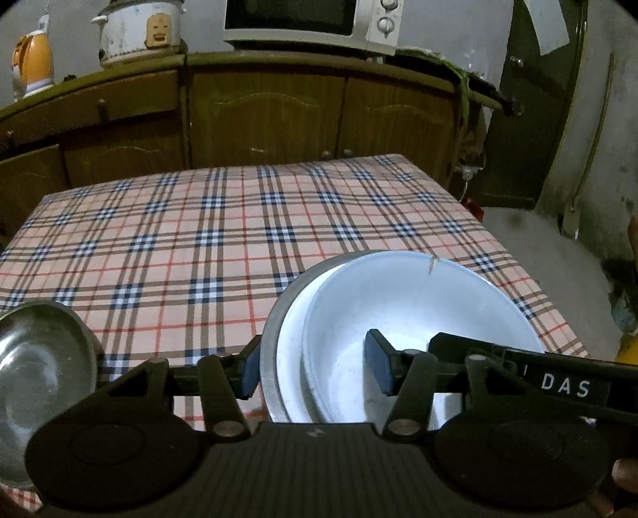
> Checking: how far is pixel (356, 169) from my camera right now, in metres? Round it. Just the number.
0.63
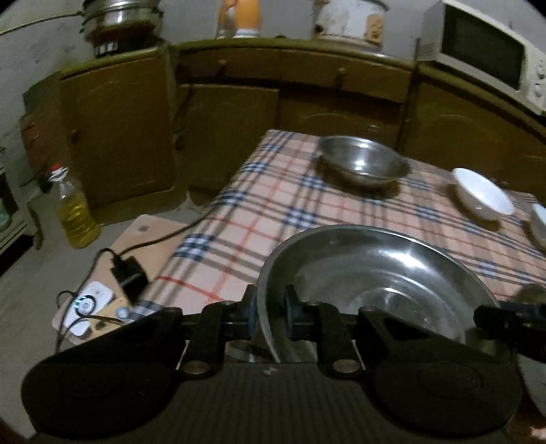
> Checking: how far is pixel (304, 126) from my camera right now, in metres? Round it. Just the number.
0.74
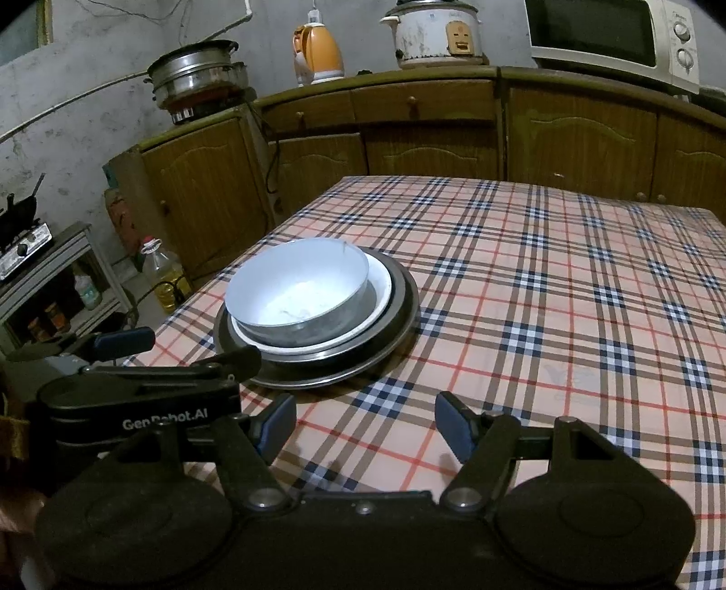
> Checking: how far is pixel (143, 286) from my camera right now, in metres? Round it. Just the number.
1.51
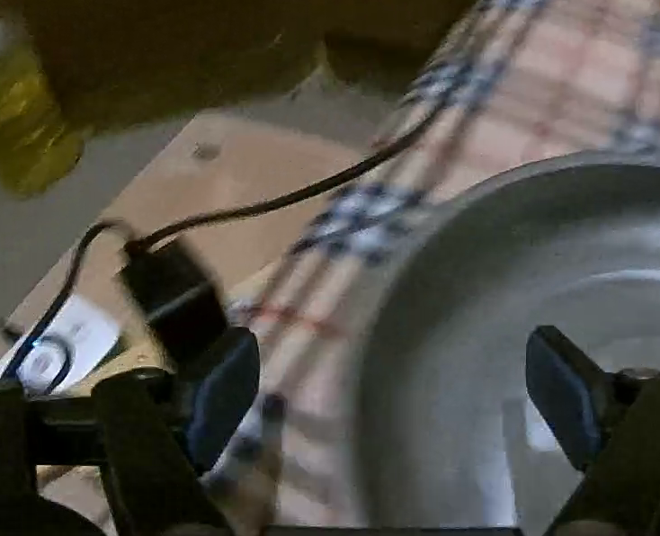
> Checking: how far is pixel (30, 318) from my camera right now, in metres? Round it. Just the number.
0.41
